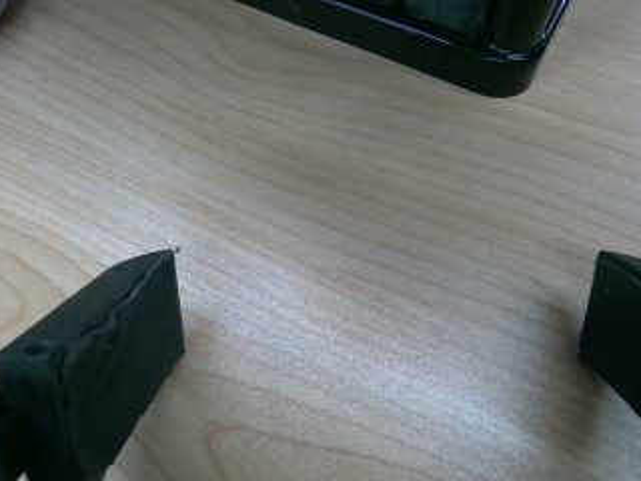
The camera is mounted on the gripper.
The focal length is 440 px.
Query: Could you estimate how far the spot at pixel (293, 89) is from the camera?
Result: Looks like 134 mm.
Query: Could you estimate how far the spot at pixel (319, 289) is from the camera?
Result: Looks like 104 mm.
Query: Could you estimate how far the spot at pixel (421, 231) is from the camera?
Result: Looks like 109 mm.
